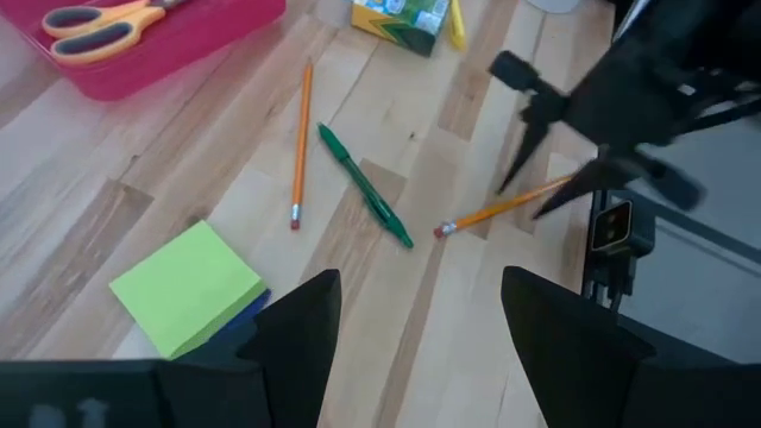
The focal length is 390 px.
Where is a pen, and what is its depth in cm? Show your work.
Location: (382, 212)
Edges: (319, 129), (410, 248)
Apparent size = sqrt((410 - 319)^2 + (248 - 129)^2) = 150 px
Actual size ≈ 14.0 cm
Distance from the camera = focal length * actual size / apparent size = 390 * 14.0 / 150 = 36.4 cm
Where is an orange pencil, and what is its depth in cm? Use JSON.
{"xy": [310, 67], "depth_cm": 39.6}
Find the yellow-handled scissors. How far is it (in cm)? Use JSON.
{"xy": [99, 31], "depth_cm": 34.6}
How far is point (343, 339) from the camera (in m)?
0.292
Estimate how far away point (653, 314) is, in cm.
136.0
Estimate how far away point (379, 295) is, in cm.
31.3
